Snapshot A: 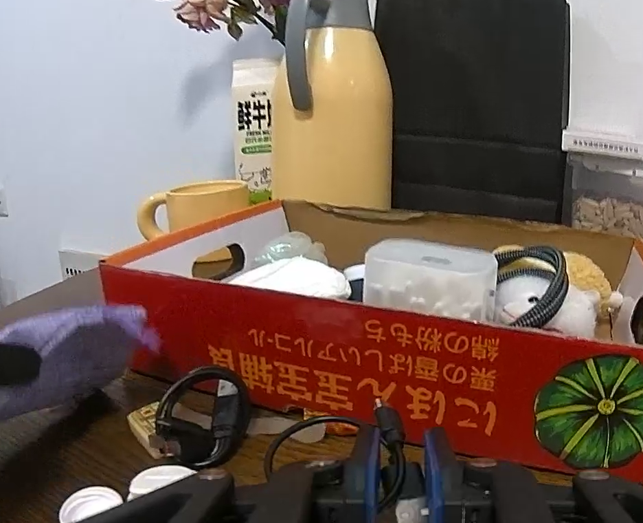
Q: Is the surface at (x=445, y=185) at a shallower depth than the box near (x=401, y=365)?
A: Nope.
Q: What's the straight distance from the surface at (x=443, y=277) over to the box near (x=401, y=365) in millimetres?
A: 47
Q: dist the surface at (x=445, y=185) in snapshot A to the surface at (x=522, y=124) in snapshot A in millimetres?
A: 125
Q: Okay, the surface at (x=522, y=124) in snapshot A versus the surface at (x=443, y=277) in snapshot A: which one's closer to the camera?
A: surface at (x=443, y=277) in snapshot A
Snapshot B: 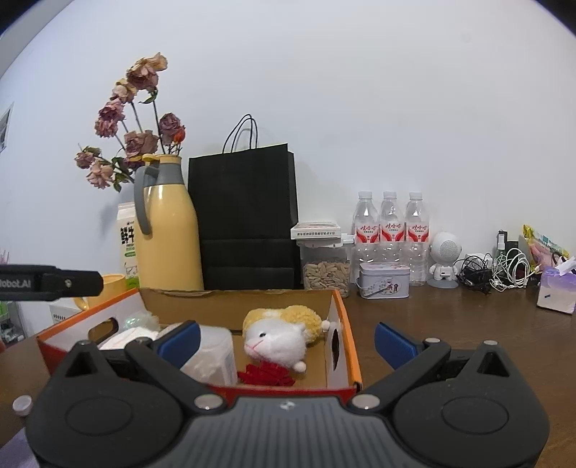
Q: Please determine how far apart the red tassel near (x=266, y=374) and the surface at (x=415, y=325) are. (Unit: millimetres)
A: 276
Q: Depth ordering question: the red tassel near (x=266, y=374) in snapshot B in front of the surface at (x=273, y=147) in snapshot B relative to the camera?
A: Yep.
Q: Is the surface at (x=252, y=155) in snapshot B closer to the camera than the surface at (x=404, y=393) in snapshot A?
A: Nope.
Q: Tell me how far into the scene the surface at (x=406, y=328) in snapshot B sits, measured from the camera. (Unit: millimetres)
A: 384
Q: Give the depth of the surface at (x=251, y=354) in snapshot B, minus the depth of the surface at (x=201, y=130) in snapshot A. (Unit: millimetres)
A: -699
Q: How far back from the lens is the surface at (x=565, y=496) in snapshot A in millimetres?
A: 78
